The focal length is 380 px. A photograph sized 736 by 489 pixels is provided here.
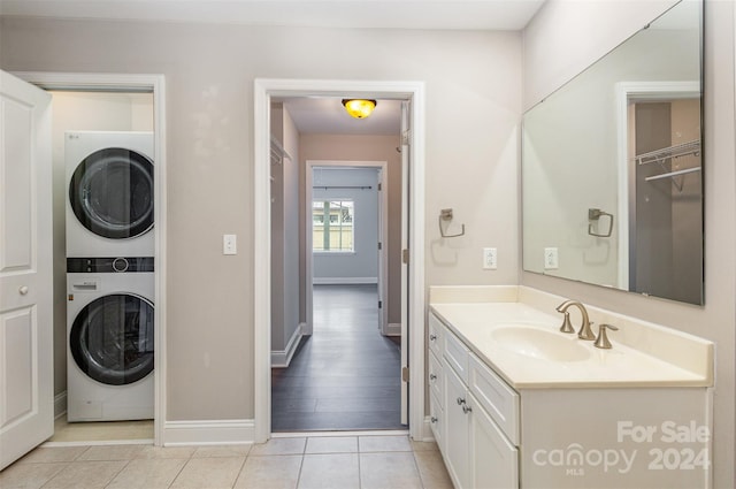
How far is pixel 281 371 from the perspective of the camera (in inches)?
135

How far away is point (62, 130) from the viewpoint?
8.79 ft

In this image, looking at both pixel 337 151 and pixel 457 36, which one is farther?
pixel 337 151

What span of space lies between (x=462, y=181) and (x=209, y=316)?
1699mm

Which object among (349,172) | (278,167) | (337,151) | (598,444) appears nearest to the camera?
(598,444)

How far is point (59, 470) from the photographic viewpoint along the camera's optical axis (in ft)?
6.46

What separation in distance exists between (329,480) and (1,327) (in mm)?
1832

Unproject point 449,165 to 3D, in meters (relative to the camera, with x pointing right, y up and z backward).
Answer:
(0.49, 0.48, -2.26)

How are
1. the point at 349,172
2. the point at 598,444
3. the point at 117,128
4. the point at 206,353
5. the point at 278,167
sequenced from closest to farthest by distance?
the point at 598,444
the point at 206,353
the point at 117,128
the point at 278,167
the point at 349,172

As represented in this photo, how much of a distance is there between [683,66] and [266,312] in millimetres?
2136

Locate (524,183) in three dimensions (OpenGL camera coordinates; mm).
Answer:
(922, 358, -2215)

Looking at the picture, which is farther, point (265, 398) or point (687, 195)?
point (265, 398)

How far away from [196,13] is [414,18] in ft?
3.99

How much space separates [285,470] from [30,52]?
270 cm

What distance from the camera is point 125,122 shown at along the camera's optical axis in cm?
283

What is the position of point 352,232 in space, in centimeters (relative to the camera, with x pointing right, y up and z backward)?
(-38, 28, -933)

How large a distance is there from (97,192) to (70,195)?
151 mm

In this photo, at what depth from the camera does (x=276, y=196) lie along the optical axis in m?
3.66

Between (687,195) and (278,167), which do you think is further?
(278,167)

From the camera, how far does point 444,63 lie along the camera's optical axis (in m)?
2.25

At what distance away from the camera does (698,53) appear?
112 centimetres

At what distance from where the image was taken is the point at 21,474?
192 centimetres

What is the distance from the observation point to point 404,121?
8.02ft
